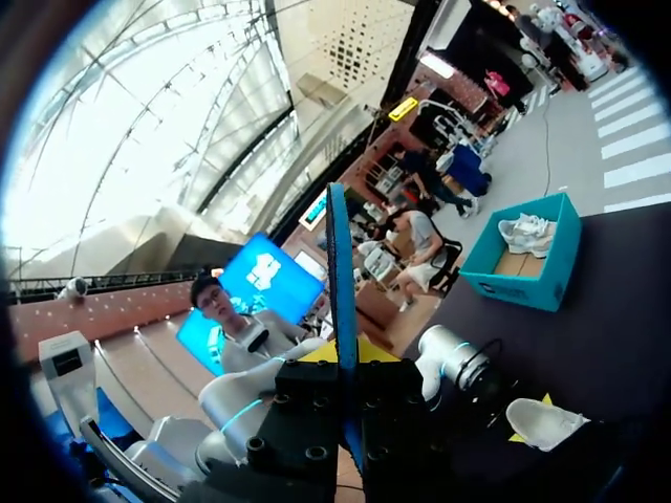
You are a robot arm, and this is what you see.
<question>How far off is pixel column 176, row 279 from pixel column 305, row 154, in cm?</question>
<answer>~488.3 cm</answer>
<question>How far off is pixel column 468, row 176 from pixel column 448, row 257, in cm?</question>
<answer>~195.5 cm</answer>
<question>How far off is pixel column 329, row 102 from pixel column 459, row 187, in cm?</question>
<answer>~427.3 cm</answer>
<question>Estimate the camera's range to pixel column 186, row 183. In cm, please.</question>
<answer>405.4 cm or so.</answer>
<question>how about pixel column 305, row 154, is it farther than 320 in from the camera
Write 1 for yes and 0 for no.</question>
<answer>0</answer>
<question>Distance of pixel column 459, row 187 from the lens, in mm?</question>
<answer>Pixel column 459, row 187 sits about 3986 mm away.</answer>
